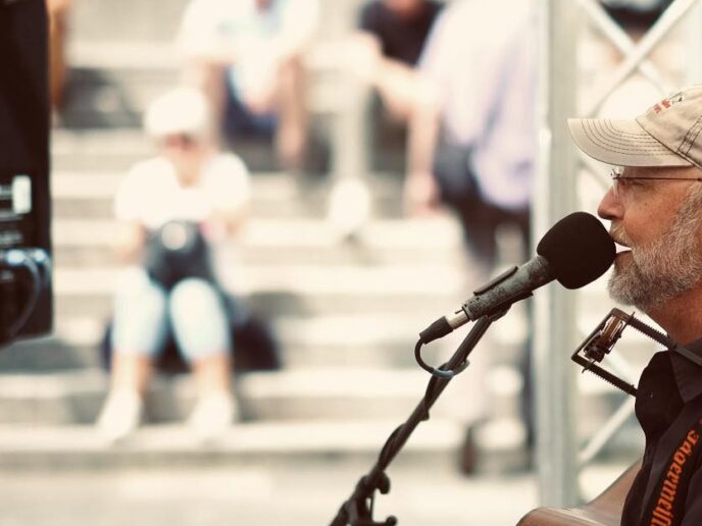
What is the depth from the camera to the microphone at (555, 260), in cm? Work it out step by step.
Edges: (424, 343), (586, 212)
Actual span across the view ≈ 30.6 cm
Span in pixels = sqrt((586 - 424)^2 + (343 - 212)^2) = 208 px
Focal length ≈ 3180 px
Depth = focal length * actual span / span in pixels = 3180 * 30.6 / 208 = 467.8 cm
